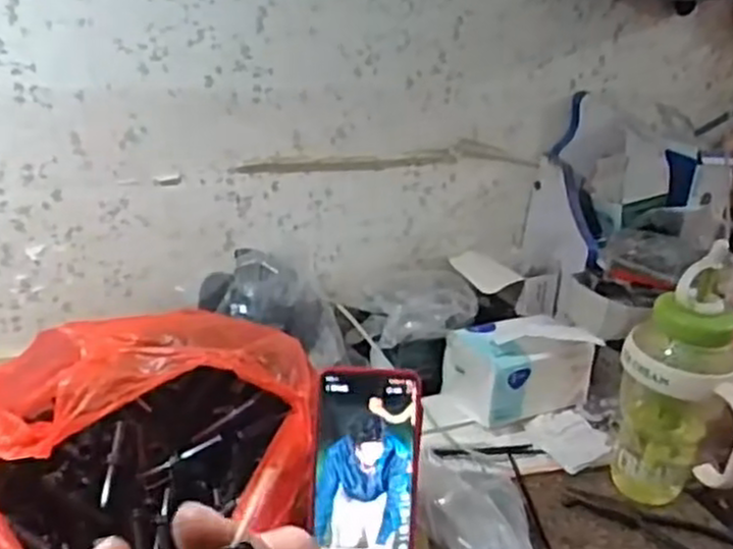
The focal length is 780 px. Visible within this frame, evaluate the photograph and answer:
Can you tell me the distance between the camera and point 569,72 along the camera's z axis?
0.988 m

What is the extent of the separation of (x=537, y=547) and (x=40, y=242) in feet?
1.868

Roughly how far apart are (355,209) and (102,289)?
0.980ft

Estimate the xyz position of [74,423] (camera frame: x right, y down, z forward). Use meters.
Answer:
(-0.203, 0.104, 0.548)

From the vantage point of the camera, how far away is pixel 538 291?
0.994 meters

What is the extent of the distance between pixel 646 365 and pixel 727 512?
28.3 centimetres

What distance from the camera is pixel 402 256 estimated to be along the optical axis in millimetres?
1014

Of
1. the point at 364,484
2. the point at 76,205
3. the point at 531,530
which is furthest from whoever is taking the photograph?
the point at 76,205

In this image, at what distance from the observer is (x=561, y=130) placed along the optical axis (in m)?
1.010

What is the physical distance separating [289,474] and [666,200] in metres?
0.684

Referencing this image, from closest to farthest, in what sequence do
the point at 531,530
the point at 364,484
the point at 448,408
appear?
the point at 364,484, the point at 531,530, the point at 448,408

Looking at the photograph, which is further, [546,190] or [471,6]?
[546,190]

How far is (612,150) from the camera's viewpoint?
104.3 cm

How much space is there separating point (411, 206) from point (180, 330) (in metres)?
0.398

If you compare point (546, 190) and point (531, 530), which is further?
point (546, 190)

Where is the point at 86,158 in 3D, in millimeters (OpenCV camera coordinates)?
(-277, -115, 788)

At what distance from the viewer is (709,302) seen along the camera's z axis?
709 mm

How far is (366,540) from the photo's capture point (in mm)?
562

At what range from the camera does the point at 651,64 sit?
1.028 m

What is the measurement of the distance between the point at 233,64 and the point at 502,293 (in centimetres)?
42.0

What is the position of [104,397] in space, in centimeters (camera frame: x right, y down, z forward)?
(-18.5, 8.7, 55.8)

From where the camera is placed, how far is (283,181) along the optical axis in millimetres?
883

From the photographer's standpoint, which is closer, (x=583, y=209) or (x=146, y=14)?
(x=146, y=14)
